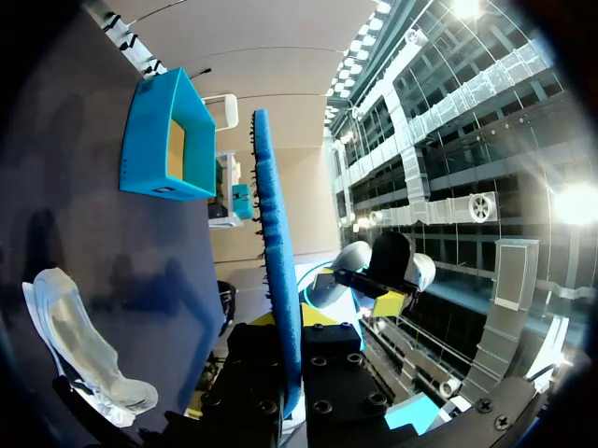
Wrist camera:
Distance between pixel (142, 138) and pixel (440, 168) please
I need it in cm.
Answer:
554.0 centimeters
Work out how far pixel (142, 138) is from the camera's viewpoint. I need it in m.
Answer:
0.296 meters
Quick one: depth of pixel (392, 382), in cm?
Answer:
472.2 centimeters
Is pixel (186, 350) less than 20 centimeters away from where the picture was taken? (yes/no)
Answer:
No
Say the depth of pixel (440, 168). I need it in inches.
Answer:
153.5 inches
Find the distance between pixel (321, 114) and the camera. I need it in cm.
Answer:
230.6 centimeters
